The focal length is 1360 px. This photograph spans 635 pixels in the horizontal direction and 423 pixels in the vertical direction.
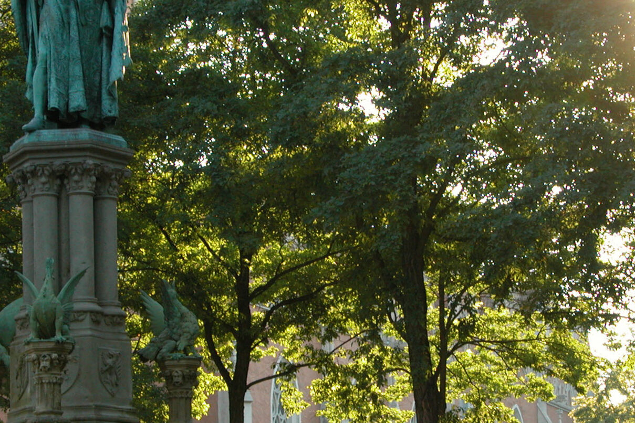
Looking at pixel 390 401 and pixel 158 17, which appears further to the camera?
pixel 390 401

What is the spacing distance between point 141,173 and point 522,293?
674 centimetres

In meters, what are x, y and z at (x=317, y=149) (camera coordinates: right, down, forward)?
(0.00, -0.94, 20.75)

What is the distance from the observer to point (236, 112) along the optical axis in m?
21.7

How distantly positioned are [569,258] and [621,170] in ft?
5.56

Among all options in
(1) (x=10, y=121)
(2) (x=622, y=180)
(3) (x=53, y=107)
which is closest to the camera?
(3) (x=53, y=107)

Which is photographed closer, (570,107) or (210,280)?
(570,107)

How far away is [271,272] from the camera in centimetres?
2508

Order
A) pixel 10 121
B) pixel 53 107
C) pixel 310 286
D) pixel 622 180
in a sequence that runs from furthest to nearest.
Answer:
pixel 310 286
pixel 10 121
pixel 622 180
pixel 53 107

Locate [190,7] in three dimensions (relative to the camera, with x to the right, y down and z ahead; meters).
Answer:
(-2.04, -3.27, 21.98)

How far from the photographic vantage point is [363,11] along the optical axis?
23.6 metres

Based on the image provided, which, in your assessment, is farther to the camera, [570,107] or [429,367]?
[429,367]

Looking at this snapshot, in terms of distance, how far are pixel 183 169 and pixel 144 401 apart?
12.2ft

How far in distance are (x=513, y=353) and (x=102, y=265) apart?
14.6m

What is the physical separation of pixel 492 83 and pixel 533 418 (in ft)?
171

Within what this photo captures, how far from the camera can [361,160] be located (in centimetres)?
1936

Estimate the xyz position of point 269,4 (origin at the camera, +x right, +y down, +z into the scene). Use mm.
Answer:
(-762, -3295, 21889)

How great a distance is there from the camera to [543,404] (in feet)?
225

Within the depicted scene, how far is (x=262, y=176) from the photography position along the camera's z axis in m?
21.0

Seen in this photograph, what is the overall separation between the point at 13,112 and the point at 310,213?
495 cm

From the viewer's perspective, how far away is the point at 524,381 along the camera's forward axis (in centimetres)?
2779

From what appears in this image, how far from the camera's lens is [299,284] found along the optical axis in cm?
2464

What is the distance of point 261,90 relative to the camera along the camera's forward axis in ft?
75.8
